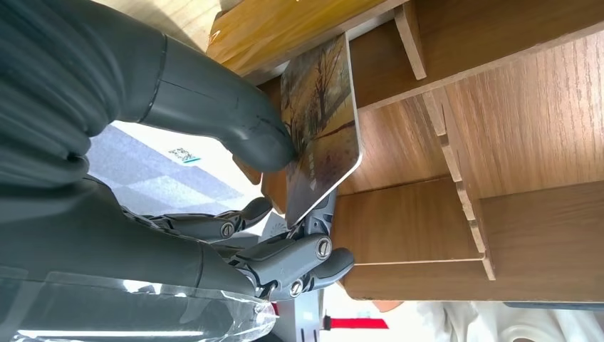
<question>Depth ordering question: the spot at pixel (488,138) in front of the spot at pixel (358,195) relative to the camera? Write 1 for yes and 0 for no.</question>
<answer>1</answer>
<question>Depth of the spot at pixel (362,223) from the viewer?</question>
<answer>Somewhere near 8.9 in.</answer>
<question>Tell me how far into the scene the spot at pixel (446,212) sits, measured from the camera.</question>
<answer>Looks like 7.9 in.</answer>
<question>I need the actual distance from the spot at pixel (488,138) to the spot at pixel (362,223), not the on-screen one.</question>
<answer>About 3.9 in apart.</answer>
<question>Is the spot at pixel (435,157) more than 10 in from where the picture was taken? Write 1 for yes and 0 for no.</question>
<answer>0</answer>
